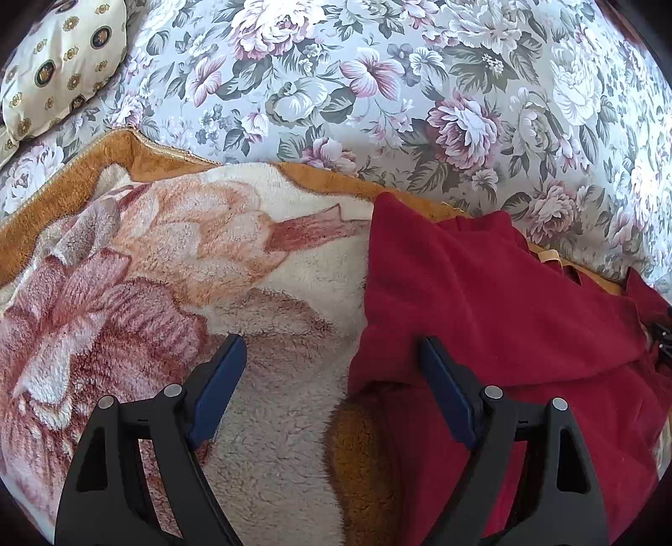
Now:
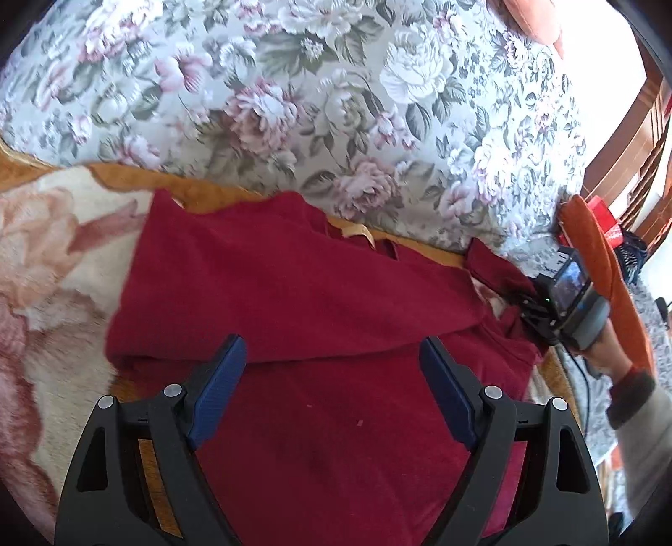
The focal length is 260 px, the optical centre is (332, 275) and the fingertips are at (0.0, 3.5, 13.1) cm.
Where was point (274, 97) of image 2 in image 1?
[473, 112]
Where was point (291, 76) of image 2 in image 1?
[484, 92]
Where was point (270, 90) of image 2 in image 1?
[468, 105]
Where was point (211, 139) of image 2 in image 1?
[415, 150]
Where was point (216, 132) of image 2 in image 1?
[421, 142]
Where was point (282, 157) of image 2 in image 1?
[485, 175]
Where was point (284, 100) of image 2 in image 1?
[483, 116]
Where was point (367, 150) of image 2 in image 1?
[556, 174]
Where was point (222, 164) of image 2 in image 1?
[427, 177]
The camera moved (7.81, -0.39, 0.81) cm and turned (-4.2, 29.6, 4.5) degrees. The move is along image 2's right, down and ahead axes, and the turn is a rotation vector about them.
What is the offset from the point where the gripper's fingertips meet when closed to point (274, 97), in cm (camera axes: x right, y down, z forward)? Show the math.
Match in image 1: (473, 112)
Lens distortion: too large to triangulate
Estimated depth ≈ 21.9 cm
Right of the camera ≈ -6.1 cm
Down from the camera ≈ -18.6 cm
From the fingertips = (right, down, depth) - fingertips = (-6.1, -18.6, 21.9) - (0.0, 3.5, 13.1) = (-6.1, -22.1, 8.8) cm
Would the fingertips close on that exact spot? no
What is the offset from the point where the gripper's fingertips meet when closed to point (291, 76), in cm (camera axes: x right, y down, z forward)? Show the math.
Match in image 1: (484, 92)
Lens distortion: too large to triangulate
Estimated depth ≈ 21.3 cm
Right of the camera ≈ -4.4 cm
Down from the camera ≈ -21.0 cm
From the fingertips = (right, down, depth) - fingertips = (-4.4, -21.0, 21.3) - (0.0, 3.5, 13.1) = (-4.4, -24.5, 8.2) cm
Would the fingertips close on that exact spot? no
